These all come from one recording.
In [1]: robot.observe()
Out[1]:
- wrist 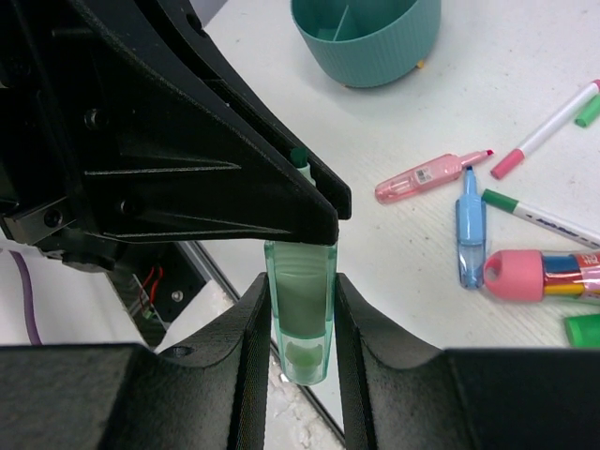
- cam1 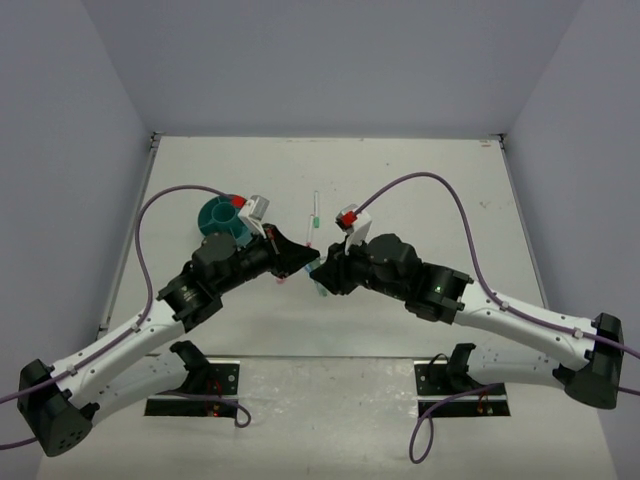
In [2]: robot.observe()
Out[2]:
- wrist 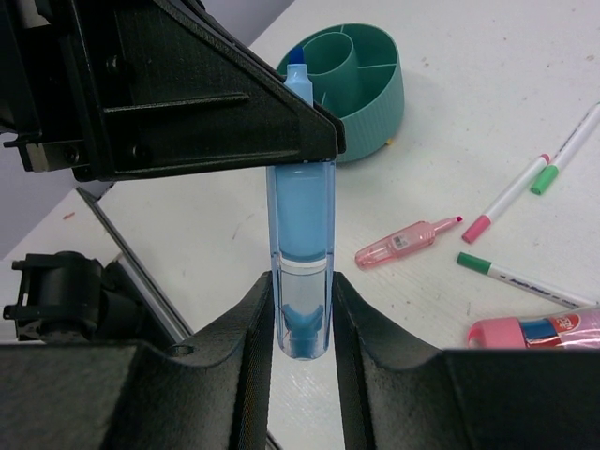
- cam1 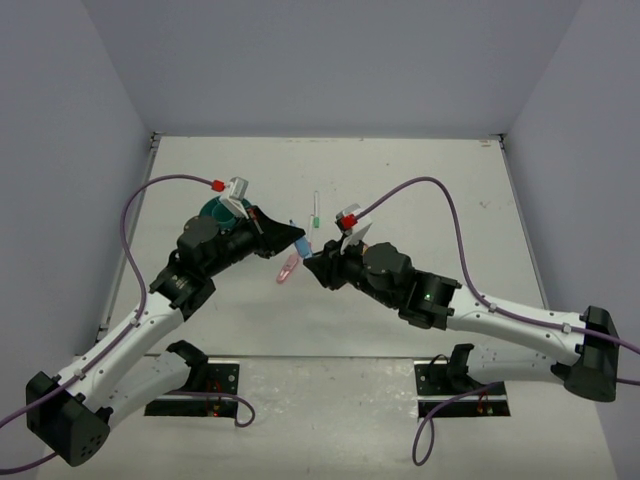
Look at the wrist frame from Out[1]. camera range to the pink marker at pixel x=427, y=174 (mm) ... 365
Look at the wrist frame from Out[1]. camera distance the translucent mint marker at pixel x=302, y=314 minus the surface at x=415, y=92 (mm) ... -271
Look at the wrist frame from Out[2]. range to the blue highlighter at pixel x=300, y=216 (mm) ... 128
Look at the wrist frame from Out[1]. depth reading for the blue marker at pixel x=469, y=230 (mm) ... 334
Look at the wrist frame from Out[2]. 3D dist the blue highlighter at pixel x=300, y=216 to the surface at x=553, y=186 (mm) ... 349
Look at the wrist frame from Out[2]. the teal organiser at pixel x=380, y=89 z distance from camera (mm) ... 409
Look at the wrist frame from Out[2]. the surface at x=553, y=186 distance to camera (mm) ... 368
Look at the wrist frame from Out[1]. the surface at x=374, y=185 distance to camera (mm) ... 396
